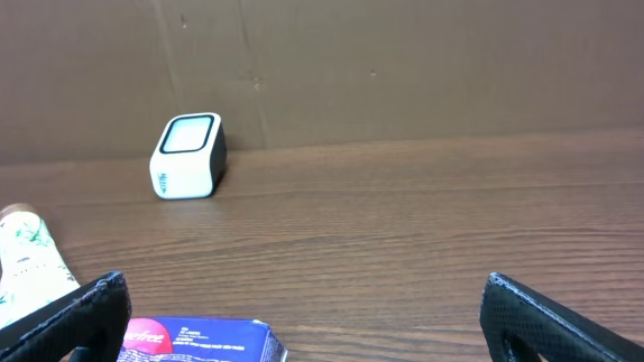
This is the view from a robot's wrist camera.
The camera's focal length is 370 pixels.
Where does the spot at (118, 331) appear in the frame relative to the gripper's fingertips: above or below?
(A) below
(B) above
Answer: A
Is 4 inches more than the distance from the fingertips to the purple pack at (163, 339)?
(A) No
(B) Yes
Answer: A
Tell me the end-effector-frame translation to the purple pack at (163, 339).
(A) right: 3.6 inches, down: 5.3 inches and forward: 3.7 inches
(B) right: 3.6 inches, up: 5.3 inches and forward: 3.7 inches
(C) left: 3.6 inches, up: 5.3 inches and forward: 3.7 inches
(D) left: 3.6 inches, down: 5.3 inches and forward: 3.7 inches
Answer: D
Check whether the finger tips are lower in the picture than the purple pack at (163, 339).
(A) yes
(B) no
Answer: B
